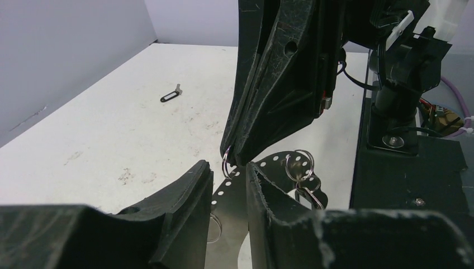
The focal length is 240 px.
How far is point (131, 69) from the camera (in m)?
0.736
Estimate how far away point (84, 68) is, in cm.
70.2
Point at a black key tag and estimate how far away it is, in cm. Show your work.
Location: (175, 93)
Opposite edges: (163, 102), (179, 88)
Size in pixels = sqrt((179 - 163)^2 + (102 - 88)^2) = 21 px
Physical size: about 5.4 cm
Depth = focal length * physical size / size in pixels = 240 * 5.4 / 21 = 61.7 cm
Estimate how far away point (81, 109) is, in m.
0.600
